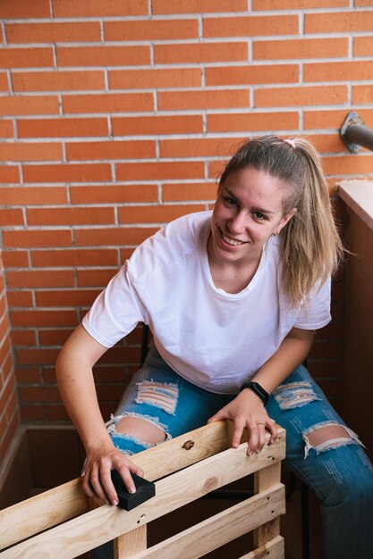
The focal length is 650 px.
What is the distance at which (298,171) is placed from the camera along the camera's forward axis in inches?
68.7

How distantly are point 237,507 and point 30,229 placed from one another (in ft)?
4.64

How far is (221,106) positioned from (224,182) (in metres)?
0.71

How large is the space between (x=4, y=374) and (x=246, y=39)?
1.55 metres

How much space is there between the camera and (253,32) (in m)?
2.27

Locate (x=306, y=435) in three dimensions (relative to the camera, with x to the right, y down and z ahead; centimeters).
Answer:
(34, 44, 182)

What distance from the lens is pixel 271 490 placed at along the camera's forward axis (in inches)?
61.6

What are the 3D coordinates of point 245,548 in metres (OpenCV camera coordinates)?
(0.22, 1.02, 2.47)

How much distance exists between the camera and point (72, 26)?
2.27 meters

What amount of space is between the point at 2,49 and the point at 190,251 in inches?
41.9

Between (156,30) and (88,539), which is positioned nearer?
(88,539)

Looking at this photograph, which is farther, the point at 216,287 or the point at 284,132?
the point at 284,132

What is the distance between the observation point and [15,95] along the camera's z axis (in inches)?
91.9

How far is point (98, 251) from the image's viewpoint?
2.53 meters

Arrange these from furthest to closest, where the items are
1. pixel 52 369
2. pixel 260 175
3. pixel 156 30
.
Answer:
1. pixel 52 369
2. pixel 156 30
3. pixel 260 175

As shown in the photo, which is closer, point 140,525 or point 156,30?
point 140,525

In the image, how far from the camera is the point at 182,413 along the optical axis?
1951 mm

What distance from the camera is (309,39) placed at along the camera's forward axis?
2.28 m

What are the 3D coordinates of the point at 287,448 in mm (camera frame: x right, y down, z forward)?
(285, 477, 1830)

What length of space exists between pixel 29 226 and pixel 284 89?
1081 mm

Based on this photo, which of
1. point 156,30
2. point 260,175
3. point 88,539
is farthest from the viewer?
point 156,30

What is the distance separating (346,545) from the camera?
1.72 meters

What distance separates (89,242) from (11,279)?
0.35 m
